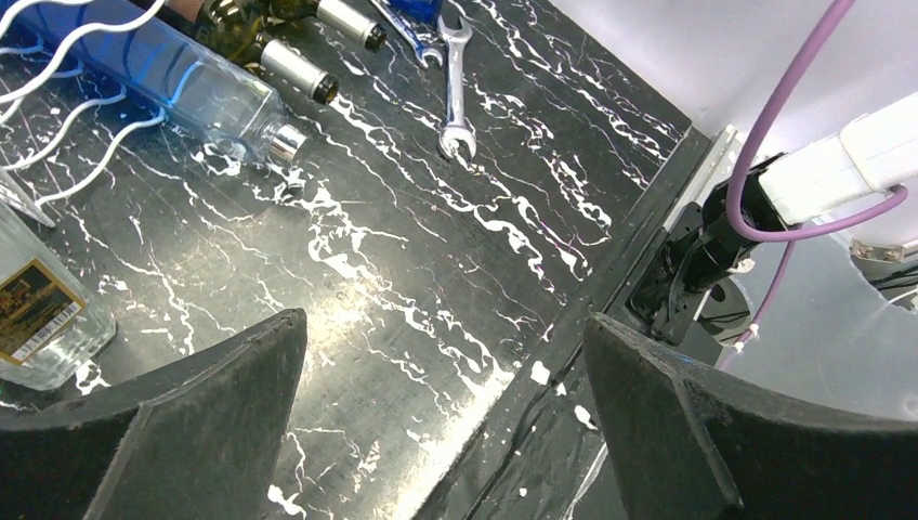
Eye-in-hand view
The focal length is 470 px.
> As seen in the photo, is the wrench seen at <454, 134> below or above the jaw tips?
The wrench seen at <454, 134> appears above the jaw tips in the photo.
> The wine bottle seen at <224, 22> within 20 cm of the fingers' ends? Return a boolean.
false
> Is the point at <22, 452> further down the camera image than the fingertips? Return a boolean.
True.
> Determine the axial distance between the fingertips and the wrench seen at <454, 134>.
Around 354 mm to go.
